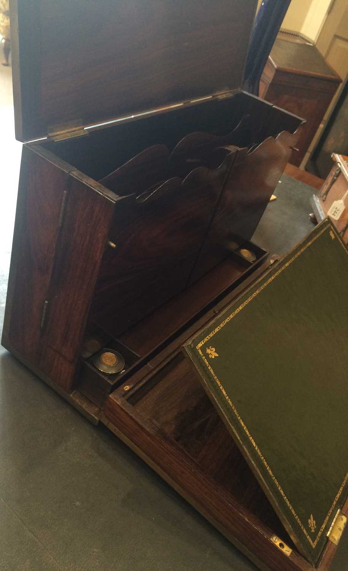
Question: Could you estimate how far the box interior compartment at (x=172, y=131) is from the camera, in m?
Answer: 1.009 m or so.

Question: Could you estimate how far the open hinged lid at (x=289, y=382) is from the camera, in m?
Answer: 0.775 m or so.

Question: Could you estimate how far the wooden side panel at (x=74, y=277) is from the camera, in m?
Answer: 0.787 m or so.

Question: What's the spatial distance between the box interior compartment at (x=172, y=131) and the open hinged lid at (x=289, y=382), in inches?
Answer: My estimate is 15.8 in.

